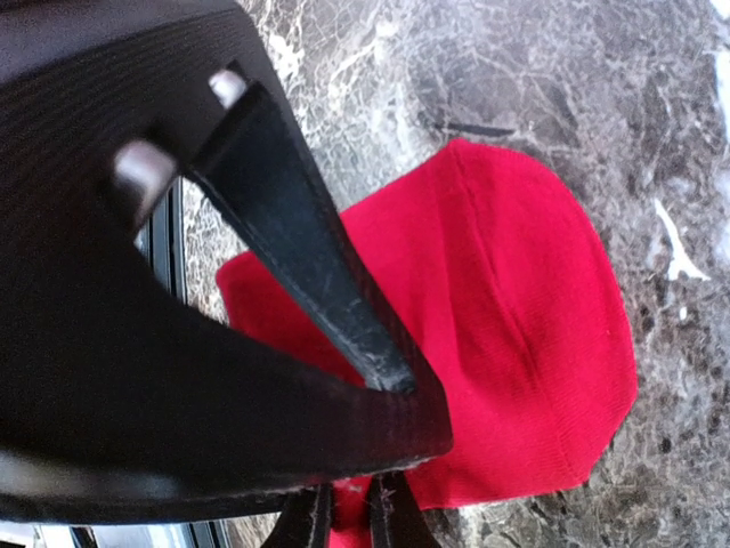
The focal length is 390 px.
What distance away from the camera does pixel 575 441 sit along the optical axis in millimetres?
60

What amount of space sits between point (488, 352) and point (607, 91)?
2.10 inches

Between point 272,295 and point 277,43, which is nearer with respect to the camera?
point 272,295

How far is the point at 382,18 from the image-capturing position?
8.3 cm

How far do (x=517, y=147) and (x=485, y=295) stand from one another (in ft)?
0.095

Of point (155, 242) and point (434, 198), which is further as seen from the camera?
point (155, 242)

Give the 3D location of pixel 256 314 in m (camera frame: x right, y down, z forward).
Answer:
(-0.021, 0.008, 0.081)

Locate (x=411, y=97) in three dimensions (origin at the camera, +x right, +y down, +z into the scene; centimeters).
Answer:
(1.3, -4.0, 8.1)

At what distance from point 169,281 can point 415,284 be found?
0.138 meters

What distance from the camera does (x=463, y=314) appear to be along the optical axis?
0.237 ft

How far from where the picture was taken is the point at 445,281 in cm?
7.4

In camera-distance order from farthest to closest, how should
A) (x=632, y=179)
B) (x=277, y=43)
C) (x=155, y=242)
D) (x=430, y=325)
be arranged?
(x=155, y=242) > (x=277, y=43) > (x=430, y=325) > (x=632, y=179)

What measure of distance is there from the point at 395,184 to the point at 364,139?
0.059 feet

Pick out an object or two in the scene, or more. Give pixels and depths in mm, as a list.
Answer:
- red socks (513, 344): 67 mm

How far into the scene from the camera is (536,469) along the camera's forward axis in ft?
0.215

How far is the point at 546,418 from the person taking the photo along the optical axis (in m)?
0.063

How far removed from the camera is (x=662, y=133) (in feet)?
0.161

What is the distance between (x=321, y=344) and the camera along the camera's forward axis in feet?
0.252
